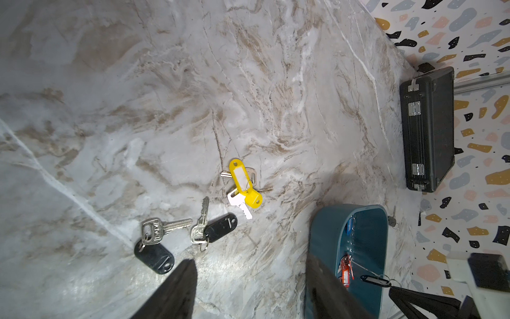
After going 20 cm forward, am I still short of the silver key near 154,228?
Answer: No.
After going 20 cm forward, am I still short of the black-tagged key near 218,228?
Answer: No.
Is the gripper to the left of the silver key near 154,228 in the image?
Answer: No.
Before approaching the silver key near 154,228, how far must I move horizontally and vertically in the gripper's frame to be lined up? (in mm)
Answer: Left by 106 mm, then down by 58 mm.
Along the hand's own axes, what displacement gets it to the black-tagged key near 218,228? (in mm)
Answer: Left by 43 mm, then down by 85 mm, then forward by 111 mm.
